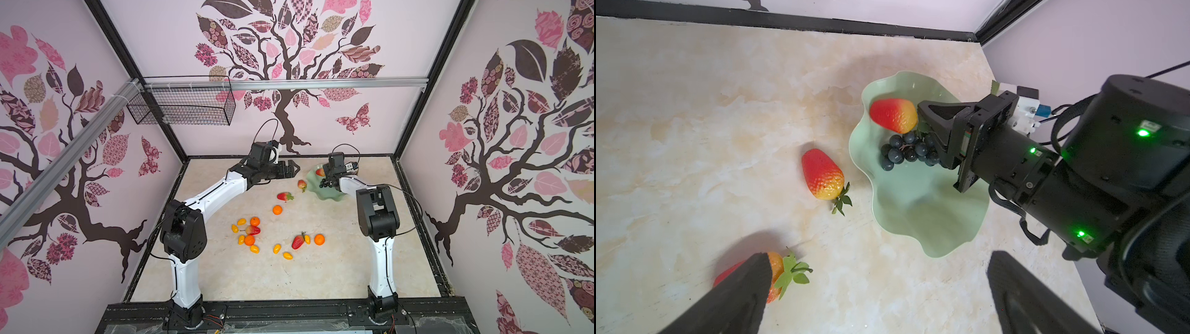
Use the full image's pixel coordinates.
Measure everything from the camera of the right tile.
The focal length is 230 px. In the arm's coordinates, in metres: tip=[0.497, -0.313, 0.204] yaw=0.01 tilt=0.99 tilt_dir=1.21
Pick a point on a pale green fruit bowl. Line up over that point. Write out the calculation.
Pale green fruit bowl: at (919, 210)
Spot straight below the gripper: (794, 256)
Offset right in the image ~ 0.168 m
Offset up in the image ~ 0.050 m
Image right, in the arm's axes = (cos(yaw), sin(yaw)) = (cos(0.01), sin(0.01)) = (1.000, 0.010)
Image up, in the arm's axes = (-sin(yaw), cos(yaw)) = (-0.010, 1.000)
Move = offset right * image right + offset up * image up = 0.168 * (1.000, 0.010) + 0.050 * (-0.010, 1.000) = (0.168, 0.052) m
Goal = tip + move = (0.497, -0.313) + (0.168, 0.052) = (0.665, -0.261) m
Distance to move = sqrt(0.168**2 + 0.052**2) = 0.176 m
Lined up before the move (within 0.02 m)? 0.176 >= 0.02, so no
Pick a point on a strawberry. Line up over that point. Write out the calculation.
Strawberry: at (893, 114)
Spot straight below the gripper: (794, 256)
Offset right in the image ~ 0.090 m
Offset up in the image ~ 0.147 m
Image right, in the arm's axes = (cos(yaw), sin(yaw)) = (cos(0.01), sin(0.01)) = (1.000, 0.010)
Image up, in the arm's axes = (-sin(yaw), cos(yaw)) = (-0.010, 1.000)
Move = offset right * image right + offset up * image up = 0.090 * (1.000, 0.010) + 0.147 * (-0.010, 1.000) = (0.089, 0.148) m
Goal = tip + move = (0.497, -0.313) + (0.089, 0.148) = (0.586, -0.165) m
Distance to move = sqrt(0.089**2 + 0.148**2) = 0.173 m
Lined up before the move (within 0.02 m)? 0.173 >= 0.02, so no
